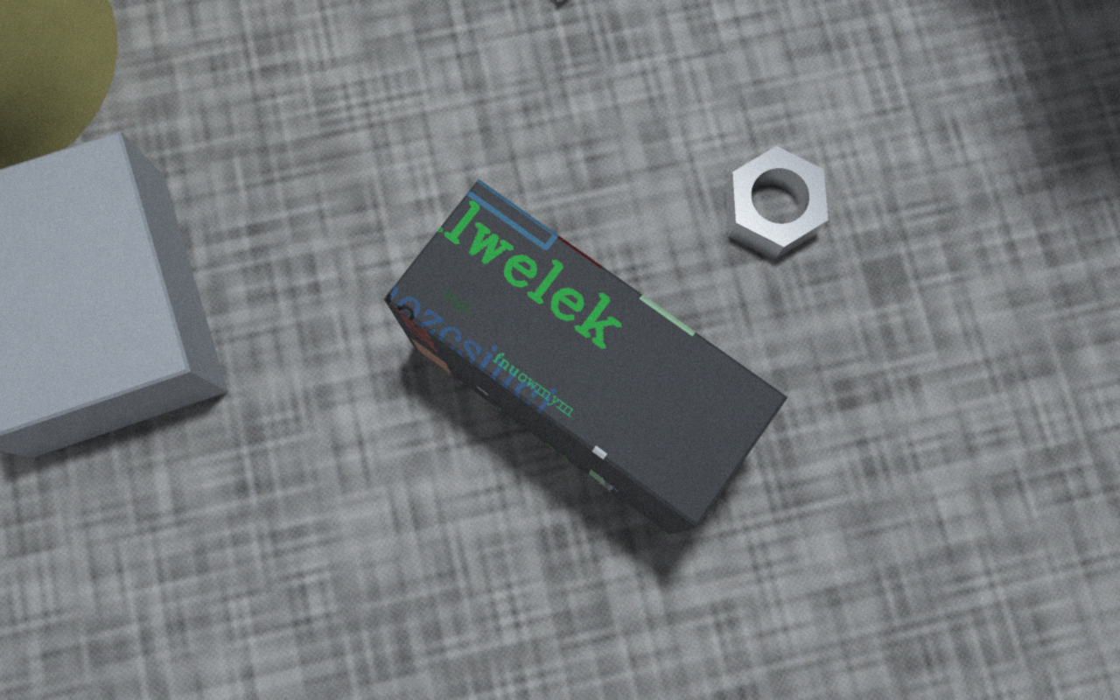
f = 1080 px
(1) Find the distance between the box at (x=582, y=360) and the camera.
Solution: 24.8 cm
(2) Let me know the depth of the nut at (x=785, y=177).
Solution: 30.9 cm
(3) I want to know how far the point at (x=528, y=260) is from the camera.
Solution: 25.2 cm
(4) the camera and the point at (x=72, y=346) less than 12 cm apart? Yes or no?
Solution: no
